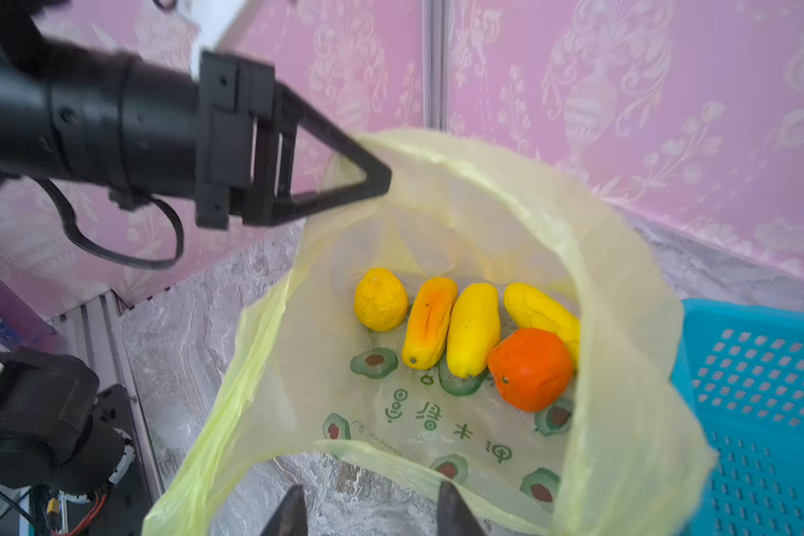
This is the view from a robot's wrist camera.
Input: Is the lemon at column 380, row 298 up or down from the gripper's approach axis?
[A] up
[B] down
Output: [B] down
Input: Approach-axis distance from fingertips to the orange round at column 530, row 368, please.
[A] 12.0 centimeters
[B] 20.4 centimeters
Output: [B] 20.4 centimeters
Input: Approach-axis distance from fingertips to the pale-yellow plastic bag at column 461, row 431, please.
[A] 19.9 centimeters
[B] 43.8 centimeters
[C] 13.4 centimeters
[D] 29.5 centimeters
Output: [A] 19.9 centimeters
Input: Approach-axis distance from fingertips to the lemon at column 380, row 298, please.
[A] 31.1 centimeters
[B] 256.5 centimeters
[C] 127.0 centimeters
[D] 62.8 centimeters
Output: [A] 31.1 centimeters
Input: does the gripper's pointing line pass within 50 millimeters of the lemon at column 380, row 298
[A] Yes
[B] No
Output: [B] No
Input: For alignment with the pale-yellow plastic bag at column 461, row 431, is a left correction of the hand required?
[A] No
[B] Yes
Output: [A] No
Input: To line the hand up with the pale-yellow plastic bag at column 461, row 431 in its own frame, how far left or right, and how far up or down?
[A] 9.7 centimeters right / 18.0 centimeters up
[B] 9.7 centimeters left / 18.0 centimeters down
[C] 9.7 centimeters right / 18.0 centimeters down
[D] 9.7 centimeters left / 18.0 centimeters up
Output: [C] 9.7 centimeters right / 18.0 centimeters down
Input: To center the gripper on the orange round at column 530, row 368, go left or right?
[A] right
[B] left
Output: [A] right
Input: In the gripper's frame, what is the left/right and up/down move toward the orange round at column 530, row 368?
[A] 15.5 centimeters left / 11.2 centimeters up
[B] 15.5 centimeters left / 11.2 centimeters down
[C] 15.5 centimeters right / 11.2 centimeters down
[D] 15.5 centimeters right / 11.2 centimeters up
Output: [C] 15.5 centimeters right / 11.2 centimeters down
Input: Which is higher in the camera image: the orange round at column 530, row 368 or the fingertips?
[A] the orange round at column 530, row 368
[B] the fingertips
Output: [A] the orange round at column 530, row 368
